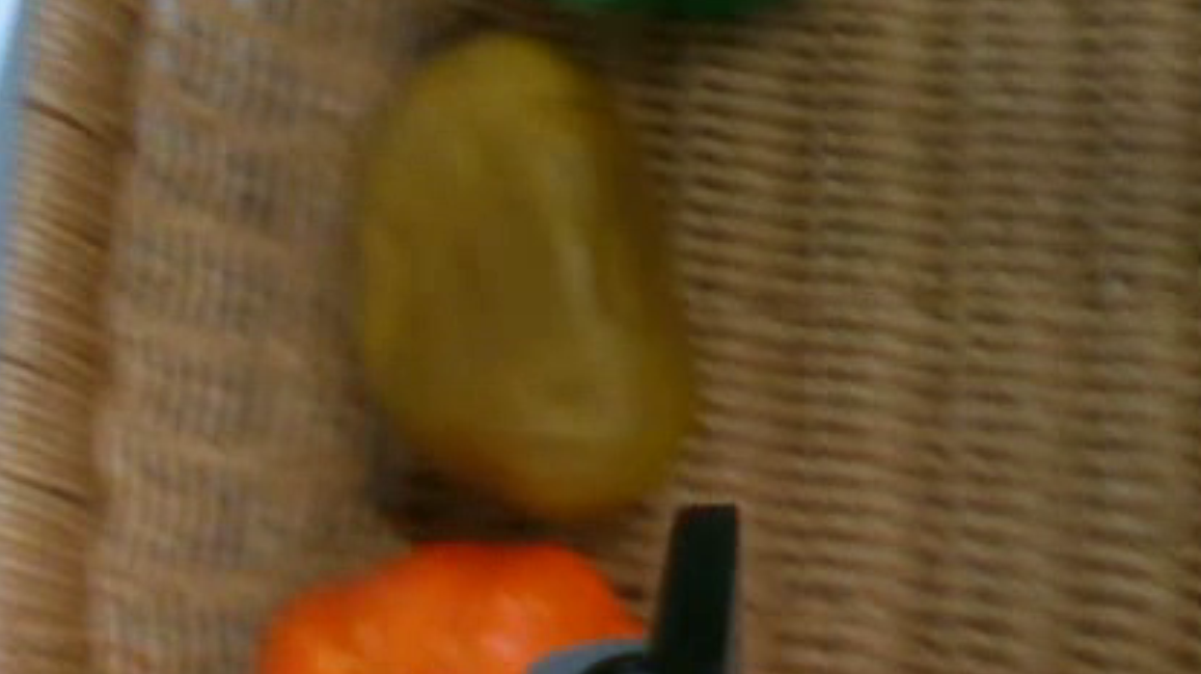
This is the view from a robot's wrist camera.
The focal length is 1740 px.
1. Moving the orange-red pepper at pixel <409, 669> the least distance sideways to touch a side border, which border, right or left, would it touch?
Left
2. For the quickest grab of the orange-red pepper at pixel <409, 669>, should the gripper parked at the left or right edge of the picture be used?
Left
3. If this photo were flipped upside down, would the yellow pepper at pixel <516, 276> appear below the orange-red pepper at pixel <409, 669>?
Yes
